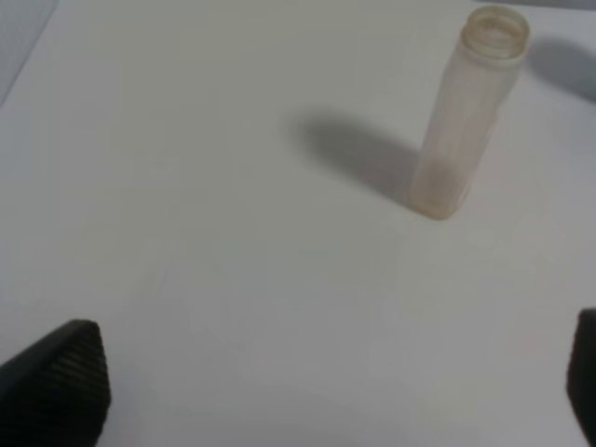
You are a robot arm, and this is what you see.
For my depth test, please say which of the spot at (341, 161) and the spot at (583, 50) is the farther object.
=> spot at (583, 50)
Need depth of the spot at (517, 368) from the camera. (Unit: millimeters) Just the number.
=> 352
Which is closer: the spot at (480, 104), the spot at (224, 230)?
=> spot at (480, 104)
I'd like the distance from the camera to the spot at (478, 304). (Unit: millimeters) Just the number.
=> 380
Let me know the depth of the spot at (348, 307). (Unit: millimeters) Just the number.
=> 375
